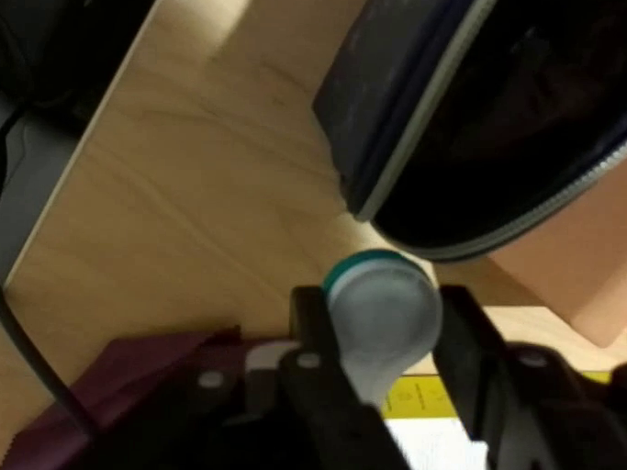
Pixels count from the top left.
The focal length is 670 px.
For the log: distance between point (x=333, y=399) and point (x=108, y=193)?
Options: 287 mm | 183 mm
183 mm

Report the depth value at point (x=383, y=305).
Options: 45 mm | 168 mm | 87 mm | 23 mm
168 mm

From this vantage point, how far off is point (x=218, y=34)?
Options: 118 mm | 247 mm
247 mm

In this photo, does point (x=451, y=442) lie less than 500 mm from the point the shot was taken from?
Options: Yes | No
Yes

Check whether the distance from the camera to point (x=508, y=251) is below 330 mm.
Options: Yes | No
Yes

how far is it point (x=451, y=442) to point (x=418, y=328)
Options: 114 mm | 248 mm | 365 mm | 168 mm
114 mm

